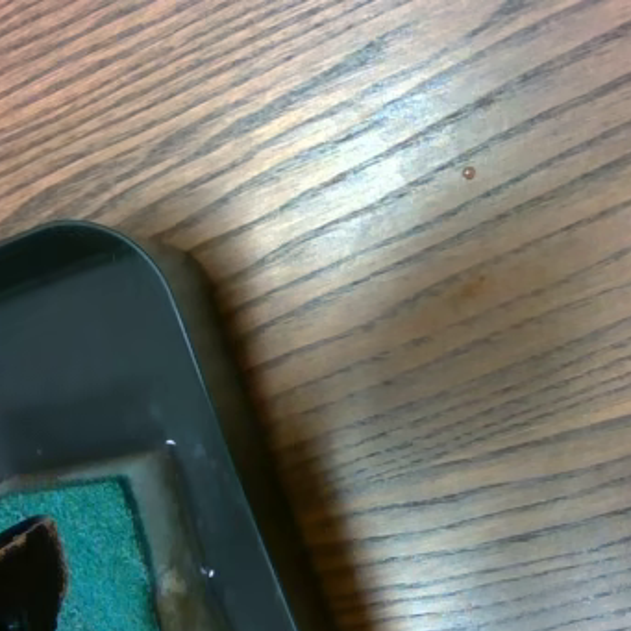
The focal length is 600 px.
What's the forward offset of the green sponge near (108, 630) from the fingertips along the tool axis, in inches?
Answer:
About 1.9 inches along the axis.
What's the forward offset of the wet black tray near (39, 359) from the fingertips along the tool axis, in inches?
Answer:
About 3.8 inches along the axis.
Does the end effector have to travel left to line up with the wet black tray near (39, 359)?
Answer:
Yes.
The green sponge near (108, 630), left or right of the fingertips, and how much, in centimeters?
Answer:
It comes to 7.0 centimeters left.
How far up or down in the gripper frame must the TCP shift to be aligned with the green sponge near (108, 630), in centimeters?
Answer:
Move the gripper 7.9 centimeters down.
